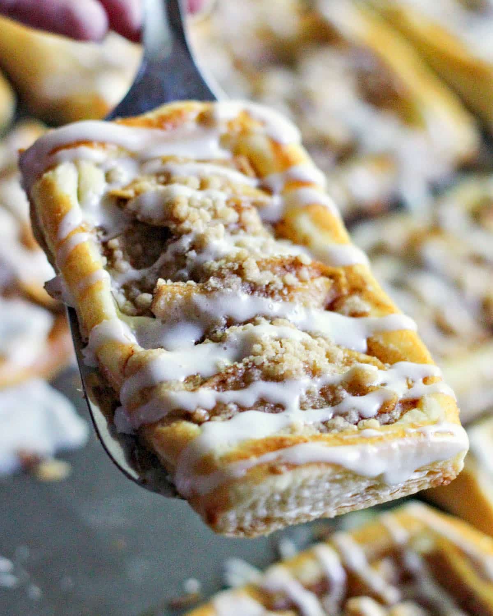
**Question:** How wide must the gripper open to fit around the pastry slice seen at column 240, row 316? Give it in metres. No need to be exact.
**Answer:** The pastry slice seen at column 240, row 316: about 0.06 metres.

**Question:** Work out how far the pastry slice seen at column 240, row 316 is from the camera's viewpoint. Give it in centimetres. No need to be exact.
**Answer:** Around 22 centimetres.

